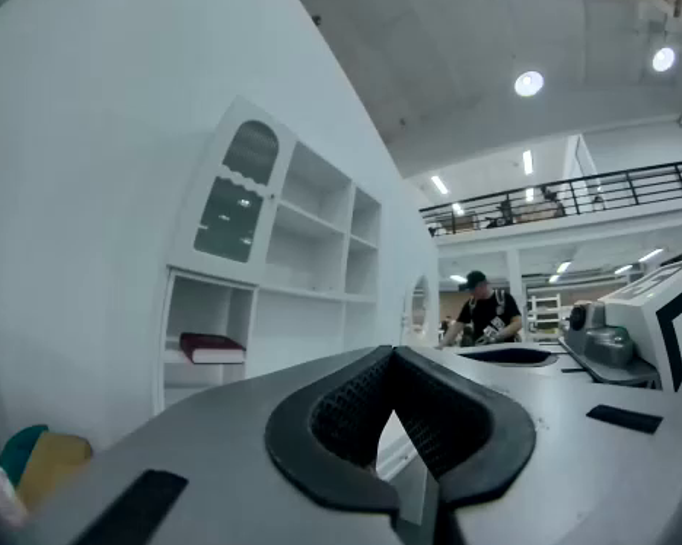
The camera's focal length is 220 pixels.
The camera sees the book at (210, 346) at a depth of 25.0 in.
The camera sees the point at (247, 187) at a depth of 28.2 in.
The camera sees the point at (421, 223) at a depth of 93.0 in.
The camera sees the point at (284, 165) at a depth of 32.2 in.
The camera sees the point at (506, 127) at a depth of 127.8 in.
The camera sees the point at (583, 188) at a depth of 94.8 in.
